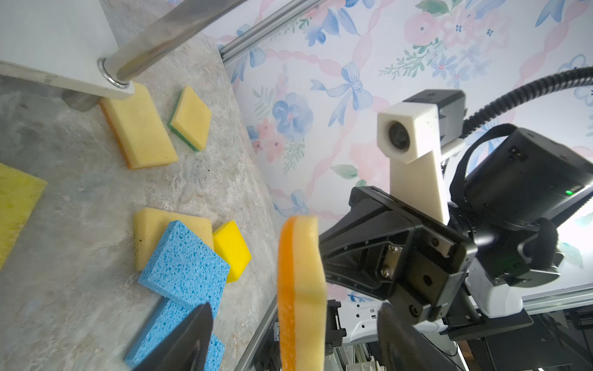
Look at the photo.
Input: For my depth test, please say which of the spot at 163,52 and the spot at 195,128 is the farther object.
Output: Measured from the camera, the farther of the spot at 163,52 and the spot at 195,128 is the spot at 195,128.
Input: For my depth test, please say which of the spot at 306,85 and the spot at 115,354 is the farther object.
Output: Measured from the camera, the farther of the spot at 306,85 and the spot at 115,354 is the spot at 306,85.
Input: For my depth test, please say which of the spot at 242,323 and the spot at 505,19 is the farther object.
Output: Measured from the camera, the farther of the spot at 242,323 and the spot at 505,19 is the spot at 505,19.
Input: Depth of the spot at 235,286 from the viewer?
Output: In camera coordinates, the spot at 235,286 has a depth of 39.5 cm.
Input: Find the real distance, not the image one, between the spot at 306,85 and the spot at 242,323.
Output: Taking depth into account, the spot at 306,85 and the spot at 242,323 are 65.6 cm apart.
